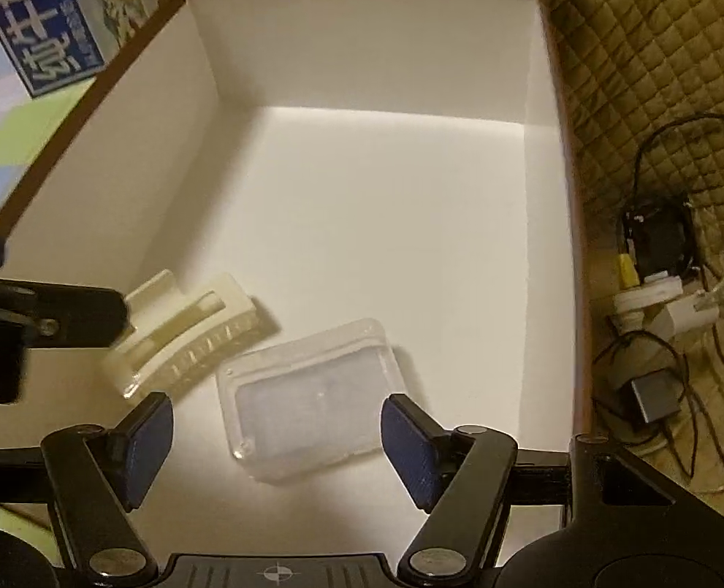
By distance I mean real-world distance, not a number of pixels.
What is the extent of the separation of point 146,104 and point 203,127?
0.279ft

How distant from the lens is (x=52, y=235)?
0.25 m

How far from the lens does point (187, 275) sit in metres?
0.33

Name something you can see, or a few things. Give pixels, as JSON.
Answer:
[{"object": "clear plastic tray", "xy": [315, 397]}]

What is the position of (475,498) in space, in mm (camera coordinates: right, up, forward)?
(18, -30, 76)

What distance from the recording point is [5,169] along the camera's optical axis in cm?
41.6

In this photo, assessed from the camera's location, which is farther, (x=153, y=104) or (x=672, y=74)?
(x=672, y=74)

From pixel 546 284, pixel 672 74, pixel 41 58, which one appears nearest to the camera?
pixel 546 284

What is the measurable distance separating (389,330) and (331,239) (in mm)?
75

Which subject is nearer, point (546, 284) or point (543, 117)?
point (546, 284)

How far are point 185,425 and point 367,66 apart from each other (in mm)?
270

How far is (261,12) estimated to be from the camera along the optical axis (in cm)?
34.2

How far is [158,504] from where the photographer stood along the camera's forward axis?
0.25 meters

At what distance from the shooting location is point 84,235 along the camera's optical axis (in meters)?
0.27

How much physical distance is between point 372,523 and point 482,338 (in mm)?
114

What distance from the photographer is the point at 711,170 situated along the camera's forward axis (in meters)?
0.60

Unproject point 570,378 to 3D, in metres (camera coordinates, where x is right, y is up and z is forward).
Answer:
(0.067, -0.027, 0.166)

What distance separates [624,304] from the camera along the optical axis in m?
0.62
